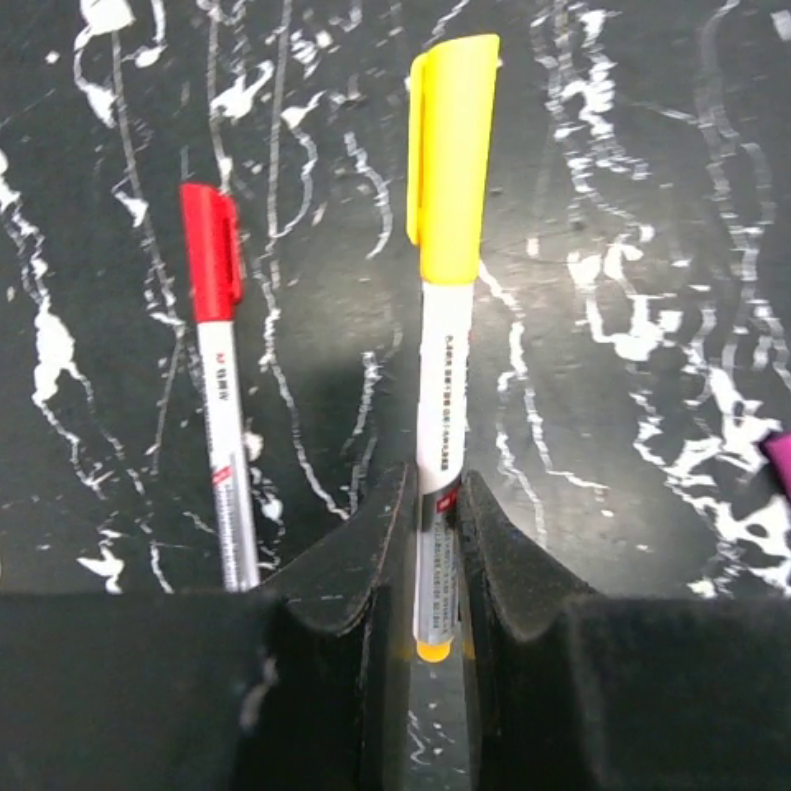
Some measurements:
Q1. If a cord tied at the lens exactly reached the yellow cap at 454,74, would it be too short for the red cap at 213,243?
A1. yes

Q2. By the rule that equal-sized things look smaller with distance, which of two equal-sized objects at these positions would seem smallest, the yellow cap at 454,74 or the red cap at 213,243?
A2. the red cap

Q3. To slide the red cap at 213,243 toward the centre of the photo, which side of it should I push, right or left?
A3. left

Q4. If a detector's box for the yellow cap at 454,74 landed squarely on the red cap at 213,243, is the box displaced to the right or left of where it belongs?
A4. left

